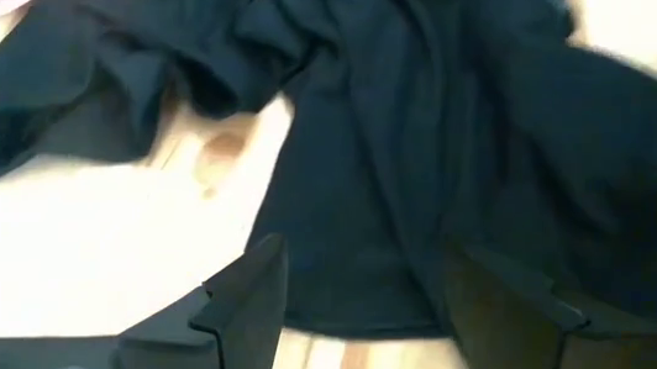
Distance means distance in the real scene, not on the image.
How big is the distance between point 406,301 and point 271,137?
0.086m

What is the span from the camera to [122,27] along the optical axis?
0.165m

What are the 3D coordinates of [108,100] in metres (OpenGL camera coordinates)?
(-0.088, 0.034, -0.160)

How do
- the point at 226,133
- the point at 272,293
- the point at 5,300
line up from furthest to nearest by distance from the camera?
the point at 226,133
the point at 5,300
the point at 272,293

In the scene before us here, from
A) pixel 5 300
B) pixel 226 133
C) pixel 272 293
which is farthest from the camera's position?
pixel 226 133

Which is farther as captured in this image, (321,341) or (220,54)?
(220,54)

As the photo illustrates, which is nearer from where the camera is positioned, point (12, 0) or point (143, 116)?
point (143, 116)

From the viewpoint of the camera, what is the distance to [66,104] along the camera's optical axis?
0.155 meters

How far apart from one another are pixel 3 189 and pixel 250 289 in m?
0.135

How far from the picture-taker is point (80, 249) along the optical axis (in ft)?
0.470

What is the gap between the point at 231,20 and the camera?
189mm

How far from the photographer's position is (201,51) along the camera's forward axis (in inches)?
6.65

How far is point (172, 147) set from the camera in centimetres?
16.5

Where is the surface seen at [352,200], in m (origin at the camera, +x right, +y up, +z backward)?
(0.009, -0.006, -0.157)

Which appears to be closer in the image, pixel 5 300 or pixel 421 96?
pixel 5 300

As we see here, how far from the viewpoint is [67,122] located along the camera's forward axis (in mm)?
157

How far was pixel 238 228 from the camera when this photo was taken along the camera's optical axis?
0.153 m

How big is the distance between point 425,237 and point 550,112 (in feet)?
0.257

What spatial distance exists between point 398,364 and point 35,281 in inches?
5.01

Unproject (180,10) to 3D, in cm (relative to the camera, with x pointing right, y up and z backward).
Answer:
(-6.7, 7.9, -18.1)

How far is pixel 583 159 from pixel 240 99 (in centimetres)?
14.2

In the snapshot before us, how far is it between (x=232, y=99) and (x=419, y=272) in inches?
4.08

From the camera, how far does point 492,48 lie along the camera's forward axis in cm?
18.1
